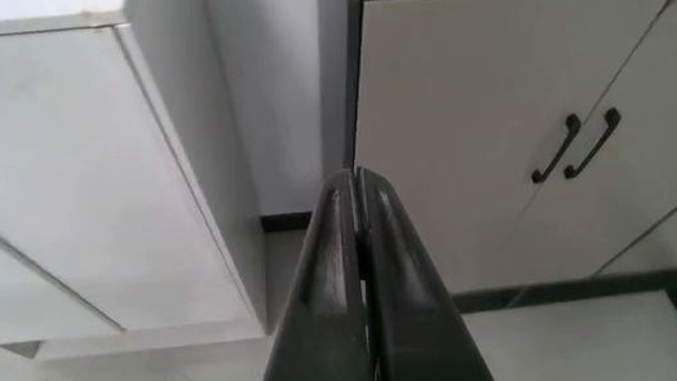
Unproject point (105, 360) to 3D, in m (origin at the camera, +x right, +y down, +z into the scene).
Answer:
(-0.557, 0.407, 0.982)

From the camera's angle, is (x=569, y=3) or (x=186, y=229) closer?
(x=569, y=3)

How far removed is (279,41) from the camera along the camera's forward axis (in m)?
0.752

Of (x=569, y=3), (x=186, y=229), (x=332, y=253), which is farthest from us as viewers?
(x=186, y=229)

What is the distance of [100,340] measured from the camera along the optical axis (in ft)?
3.232

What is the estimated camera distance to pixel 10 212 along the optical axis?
1.732 feet

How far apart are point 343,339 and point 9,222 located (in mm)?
636

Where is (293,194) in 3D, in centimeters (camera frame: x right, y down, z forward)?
(-12.0, 1.1, 113.3)

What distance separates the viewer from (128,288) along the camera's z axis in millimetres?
740

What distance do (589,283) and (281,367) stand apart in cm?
122.6

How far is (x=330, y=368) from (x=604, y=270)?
3.744 ft

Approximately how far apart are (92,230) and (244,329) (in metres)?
0.541

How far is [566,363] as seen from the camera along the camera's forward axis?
1.080 meters

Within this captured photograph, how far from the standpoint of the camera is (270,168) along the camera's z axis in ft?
3.395

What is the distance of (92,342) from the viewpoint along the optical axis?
98.4 cm

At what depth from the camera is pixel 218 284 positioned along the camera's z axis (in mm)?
780

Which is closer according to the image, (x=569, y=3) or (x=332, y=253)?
(x=332, y=253)

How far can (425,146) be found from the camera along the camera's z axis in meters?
0.543

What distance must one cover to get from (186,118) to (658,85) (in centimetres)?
56.5

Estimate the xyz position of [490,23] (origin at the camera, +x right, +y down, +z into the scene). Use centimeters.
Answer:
(14.4, -15.8, 41.4)

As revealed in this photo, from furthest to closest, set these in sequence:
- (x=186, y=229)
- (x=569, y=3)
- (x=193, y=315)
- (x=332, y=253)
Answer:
(x=193, y=315), (x=186, y=229), (x=569, y=3), (x=332, y=253)

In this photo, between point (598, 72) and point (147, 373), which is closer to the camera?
point (598, 72)

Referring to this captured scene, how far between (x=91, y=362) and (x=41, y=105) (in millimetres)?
809
